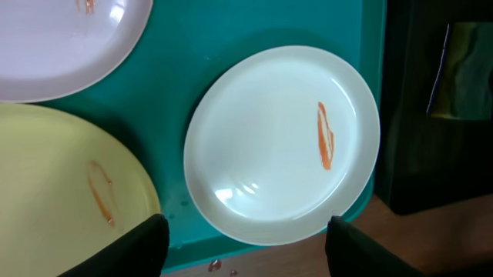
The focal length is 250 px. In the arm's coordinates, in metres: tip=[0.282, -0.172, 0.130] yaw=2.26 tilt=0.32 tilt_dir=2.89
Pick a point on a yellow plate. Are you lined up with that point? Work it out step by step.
Yellow plate: at (78, 192)
Where the gripper would land: (208, 138)
Offset right in the picture ≈ -0.107 m
Offset up in the picture ≈ -0.039 m
Picture right, in the arm's axes = (cos(yaw), sin(yaw)) = (cos(2.26), sin(2.26)) = (-0.636, 0.772)
Picture up, in the arm's axes = (-sin(yaw), cos(yaw)) = (-0.772, -0.636)
Move = offset right · picture right + offset up · picture up = -0.107 · (-0.636, 0.772) + (-0.039) · (-0.772, -0.636) = (0.098, -0.058) m
Target = tip + move = (0.282, -0.172) + (0.098, -0.058) = (0.380, -0.230) m
Distance to move = √(0.098² + (-0.058)²) = 0.114 m
Lined up (within 0.02 m)? 0.114 ≥ 0.02, so no
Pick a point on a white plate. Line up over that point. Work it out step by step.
White plate: at (269, 189)
Where the gripper would land: (208, 138)
Offset right in the picture ≈ 0.059 m
Offset up in the picture ≈ -0.058 m
Picture right, in the arm's axes = (cos(yaw), sin(yaw)) = (cos(2.26), sin(2.26)) = (-0.636, 0.772)
Picture up, in the arm's axes = (-sin(yaw), cos(yaw)) = (-0.772, -0.636)
Move = offset right · picture right + offset up · picture up = 0.059 · (-0.636, 0.772) + (-0.058) · (-0.772, -0.636) = (0.007, 0.082) m
Target = tip + move = (0.282, -0.172) + (0.007, 0.082) = (0.289, -0.090) m
Distance to move = √(0.007² + 0.082²) = 0.082 m
Lined up before the move (within 0.02 m)? 0.082 ≥ 0.02, so no
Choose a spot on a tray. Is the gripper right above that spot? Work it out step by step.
Tray: at (202, 35)
Where the gripper would land: (208, 138)
Offset right in the picture ≈ -0.002 m
Offset up in the picture ≈ 0.084 m
Picture right, in the arm's axes = (cos(yaw), sin(yaw)) = (cos(2.26), sin(2.26)) = (-0.636, 0.772)
Picture up, in the arm's axes = (-sin(yaw), cos(yaw)) = (-0.772, -0.636)
Move = offset right · picture right + offset up · picture up = -0.002 · (-0.636, 0.772) + 0.084 · (-0.772, -0.636) = (-0.064, -0.055) m
Target = tip + move = (0.282, -0.172) + (-0.064, -0.055) = (0.218, -0.227) m
Distance to move = √((-0.064)² + (-0.055)²) = 0.084 m
Lined up (within 0.02 m)? 0.084 ≥ 0.02, so no
